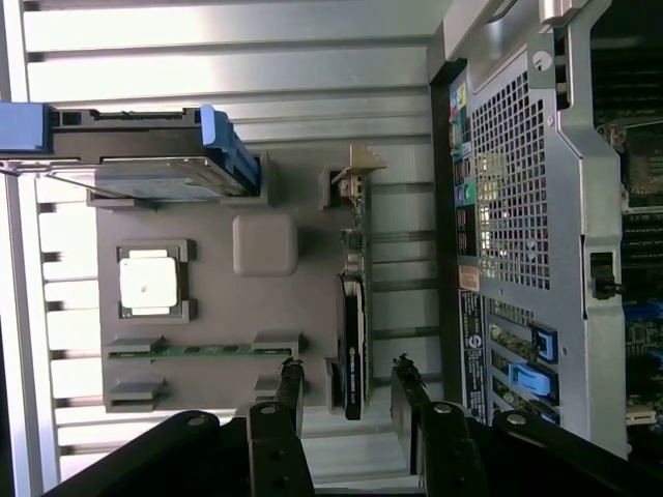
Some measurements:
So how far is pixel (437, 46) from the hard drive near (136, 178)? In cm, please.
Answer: 22.8
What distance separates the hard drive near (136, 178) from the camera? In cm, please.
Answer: 21.2
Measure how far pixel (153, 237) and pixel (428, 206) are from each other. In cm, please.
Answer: 22.2
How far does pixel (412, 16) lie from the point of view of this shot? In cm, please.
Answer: 32.7
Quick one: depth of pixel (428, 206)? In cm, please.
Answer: 33.4
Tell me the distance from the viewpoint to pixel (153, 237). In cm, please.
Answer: 32.1
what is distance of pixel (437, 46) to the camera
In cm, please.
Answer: 29.6
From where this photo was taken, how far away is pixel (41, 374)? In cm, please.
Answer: 33.1
